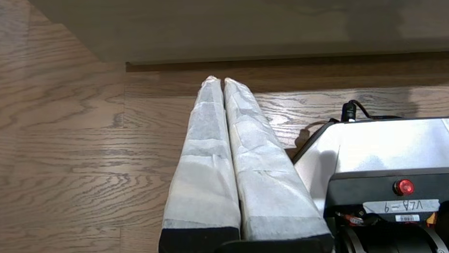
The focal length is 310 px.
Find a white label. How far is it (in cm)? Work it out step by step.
Position in the image: (398, 206)
Edges: (364, 208), (439, 205)
Size in the image = √((439 - 364)² + (208 - 205)²) = 75 px
Physical size ≈ 13.2 cm
Distance from the camera = focal length · physical size / size in the image = 310 · 13.2 / 75 = 54.6 cm
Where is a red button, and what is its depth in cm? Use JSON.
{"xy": [404, 187], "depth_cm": 55.3}
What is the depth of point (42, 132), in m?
0.87
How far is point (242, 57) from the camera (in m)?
0.81
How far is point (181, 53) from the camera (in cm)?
76.4
